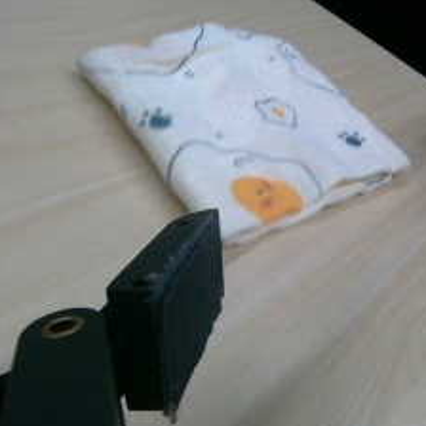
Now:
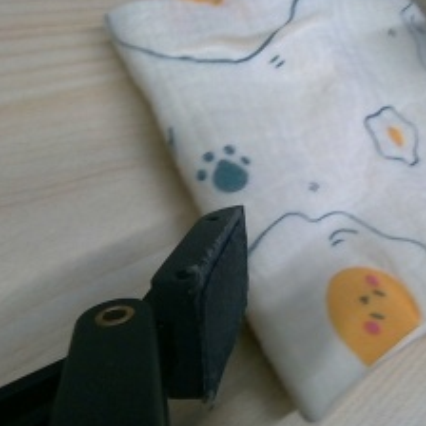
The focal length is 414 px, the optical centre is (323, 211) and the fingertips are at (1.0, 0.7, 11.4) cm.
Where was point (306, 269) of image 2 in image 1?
[216, 174]
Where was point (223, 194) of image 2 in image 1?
[157, 131]
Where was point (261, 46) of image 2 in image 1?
[178, 66]
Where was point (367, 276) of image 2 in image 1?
[261, 180]
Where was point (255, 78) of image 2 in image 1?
[175, 82]
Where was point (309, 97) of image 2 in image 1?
[212, 91]
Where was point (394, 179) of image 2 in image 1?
[279, 133]
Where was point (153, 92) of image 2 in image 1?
[109, 90]
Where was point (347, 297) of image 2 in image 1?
[247, 190]
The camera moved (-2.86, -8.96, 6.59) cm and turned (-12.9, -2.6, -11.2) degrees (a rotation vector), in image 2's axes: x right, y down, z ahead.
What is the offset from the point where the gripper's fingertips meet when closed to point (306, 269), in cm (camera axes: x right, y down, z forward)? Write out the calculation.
Match in image 1: (216, 174)
Lens distortion: small
With the camera's turn undone = (216, 174) rotated by (12.9, 2.6, 11.2) degrees = (250, 58)
Disparity in y = 58 - 269 = -211 px
Pixels from centre = 58 - 211 = -153 px
Depth = (focal length × move down - pixels from centre × move ahead) / disparity = (414 × (-8.96) - (-153) × 6.59) / (-211) = (-3709.44 - (-1008.27)) / (-211) = -2701.17 / (-211) = 12.8 cm
Right of the camera = (x - centre x) × depth / focal length = (306 - 323) × 12.8 / 414 = -0.5 cm
Down from the camera = (y - centre y) × depth / focal length = (269 - 211) × 12.8 / 414 = 1.8 cm
Offset = (right, down, depth) - fingertips = (-0.5, 1.8, 12.8) - (1.0, 0.7, 11.4) = (-1.5, 1.1, 1.4) cm
Would the fingertips close on that exact spot? maybe
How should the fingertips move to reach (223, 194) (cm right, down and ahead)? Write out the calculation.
Match in image 1: (157, 131)
Lens distortion: small
With the camera's turn undone = (157, 131) rotated by (12.9, 2.6, 11.2) degrees = (195, -1)
Disparity in y = -1 - 194 = -195 px
Pixels from centre = -1 - 211 = -212 px
Depth = (focal length × move down - pixels from centre × move ahead) / disparity = (414 × (-8.96) - (-212) × 6.59) / (-195) = (-3709.44 - (-1397.08)) / (-195) = -2312.36 / (-195) = 11.9 cm
Right of the camera = (x - centre x) × depth / focal length = (223 - 323) × 11.9 / 414 = -2.9 cm
Down from the camera = (y - centre y) × depth / focal length = (194 - 211) × 11.9 / 414 = -0.5 cm
Offset = (right, down, depth) - fingertips = (-2.9, -0.5, 11.9) - (1.0, 0.7, 11.4) = (-3.9, -1.2, 0.5) cm
Would the fingertips close on that exact spot? maybe
